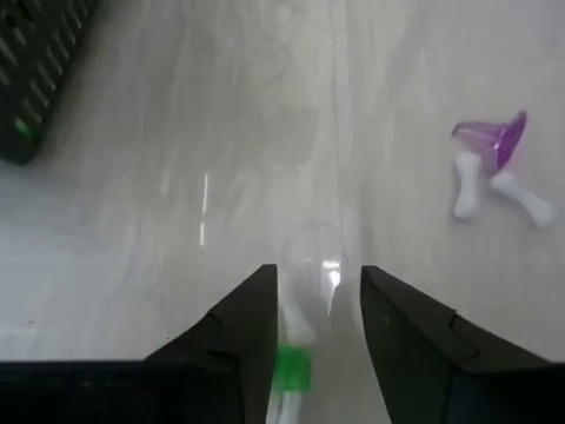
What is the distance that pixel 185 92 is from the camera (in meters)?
0.147

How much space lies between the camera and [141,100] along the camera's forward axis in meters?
0.146

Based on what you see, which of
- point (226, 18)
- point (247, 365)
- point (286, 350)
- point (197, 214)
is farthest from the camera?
point (226, 18)

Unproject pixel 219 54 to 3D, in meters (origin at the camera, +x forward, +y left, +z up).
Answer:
(0.152, 0.025, 0.063)

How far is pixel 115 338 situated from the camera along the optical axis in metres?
0.120

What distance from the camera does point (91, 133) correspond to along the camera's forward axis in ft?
0.465

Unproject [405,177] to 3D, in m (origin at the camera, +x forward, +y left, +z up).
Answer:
(0.137, -0.044, 0.013)

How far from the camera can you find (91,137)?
0.141 metres

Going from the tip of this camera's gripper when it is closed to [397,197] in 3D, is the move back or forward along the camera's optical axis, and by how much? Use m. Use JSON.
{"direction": "forward", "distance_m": 0.026}

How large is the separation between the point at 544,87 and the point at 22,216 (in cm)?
20.2

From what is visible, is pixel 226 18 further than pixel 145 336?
Yes

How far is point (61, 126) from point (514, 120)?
0.171 m

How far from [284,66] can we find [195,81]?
3.5cm

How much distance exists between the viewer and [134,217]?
0.132m

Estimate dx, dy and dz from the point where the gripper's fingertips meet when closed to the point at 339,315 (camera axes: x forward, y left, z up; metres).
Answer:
(0.014, -0.007, -0.013)

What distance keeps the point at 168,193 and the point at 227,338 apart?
8.2cm

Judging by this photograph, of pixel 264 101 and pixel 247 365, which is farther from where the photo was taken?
pixel 264 101

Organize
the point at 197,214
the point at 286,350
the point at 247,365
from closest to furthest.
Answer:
the point at 247,365
the point at 286,350
the point at 197,214

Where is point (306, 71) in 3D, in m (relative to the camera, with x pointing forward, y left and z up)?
(0.151, -0.010, 0.055)

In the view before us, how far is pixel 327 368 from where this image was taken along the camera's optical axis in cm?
11.8

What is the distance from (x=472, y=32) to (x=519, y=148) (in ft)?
0.179

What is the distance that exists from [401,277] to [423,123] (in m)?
0.060

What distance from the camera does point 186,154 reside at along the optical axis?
139 millimetres

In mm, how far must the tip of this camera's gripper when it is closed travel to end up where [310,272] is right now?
18

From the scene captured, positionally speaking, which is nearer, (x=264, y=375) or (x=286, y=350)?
(x=264, y=375)

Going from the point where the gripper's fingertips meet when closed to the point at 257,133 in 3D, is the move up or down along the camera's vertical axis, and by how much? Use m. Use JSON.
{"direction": "up", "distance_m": 0.049}

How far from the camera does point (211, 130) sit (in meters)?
0.142
